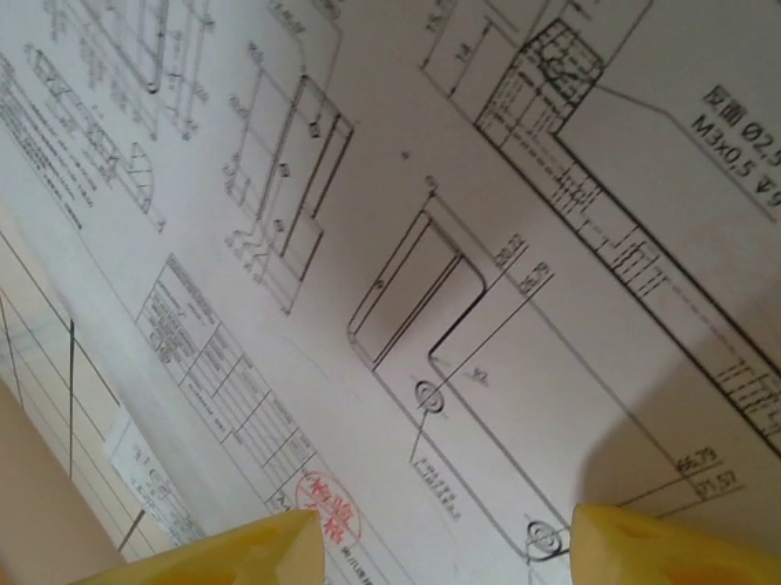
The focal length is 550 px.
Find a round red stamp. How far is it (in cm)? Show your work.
Location: (321, 493)
Opposite edges: (302, 478), (360, 538)
Size in pixels = √((360 − 302)² + (538 − 478)²) = 83 px
True size ≈ 2.8 cm
Depth = focal length × true size / size in pixels = 550 × 2.8 / 83 = 18.6 cm
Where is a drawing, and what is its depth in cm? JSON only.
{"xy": [282, 170], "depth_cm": 12.0}
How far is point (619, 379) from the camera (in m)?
0.086
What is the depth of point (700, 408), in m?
0.079
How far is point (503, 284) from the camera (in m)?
0.093
